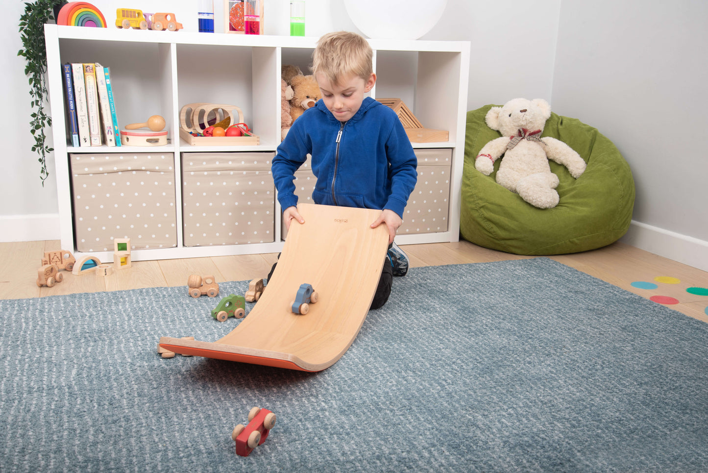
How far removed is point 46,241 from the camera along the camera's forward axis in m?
1.89

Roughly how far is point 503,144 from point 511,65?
496 mm

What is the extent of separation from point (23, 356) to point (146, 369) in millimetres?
256

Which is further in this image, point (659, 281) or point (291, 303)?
point (659, 281)

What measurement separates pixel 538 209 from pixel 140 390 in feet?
4.61

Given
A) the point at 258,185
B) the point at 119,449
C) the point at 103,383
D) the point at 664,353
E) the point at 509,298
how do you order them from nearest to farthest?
the point at 119,449, the point at 103,383, the point at 664,353, the point at 509,298, the point at 258,185

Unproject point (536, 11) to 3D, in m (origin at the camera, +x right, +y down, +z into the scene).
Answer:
(0.78, -0.96, 2.34)

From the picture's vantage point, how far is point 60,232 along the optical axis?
1.91 m

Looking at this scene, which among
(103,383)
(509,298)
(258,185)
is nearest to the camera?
(103,383)

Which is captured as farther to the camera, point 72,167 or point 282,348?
point 72,167

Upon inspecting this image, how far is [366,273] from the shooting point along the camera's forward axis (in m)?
1.25

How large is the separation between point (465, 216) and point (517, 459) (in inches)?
49.0

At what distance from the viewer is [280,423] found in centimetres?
87

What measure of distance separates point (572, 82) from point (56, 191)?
2.08 meters

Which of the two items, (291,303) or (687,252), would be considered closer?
(291,303)

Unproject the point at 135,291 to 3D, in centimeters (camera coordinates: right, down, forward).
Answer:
(-57, 14, 142)

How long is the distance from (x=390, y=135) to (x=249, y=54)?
2.88ft

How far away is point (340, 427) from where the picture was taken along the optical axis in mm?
866

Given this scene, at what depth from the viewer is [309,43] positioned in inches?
68.1

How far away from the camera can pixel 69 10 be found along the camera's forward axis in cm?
155

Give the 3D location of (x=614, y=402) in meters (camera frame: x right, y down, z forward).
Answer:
(0.46, 0.29, 0.96)

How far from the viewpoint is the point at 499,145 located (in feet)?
6.81

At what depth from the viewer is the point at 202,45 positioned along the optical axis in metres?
1.94
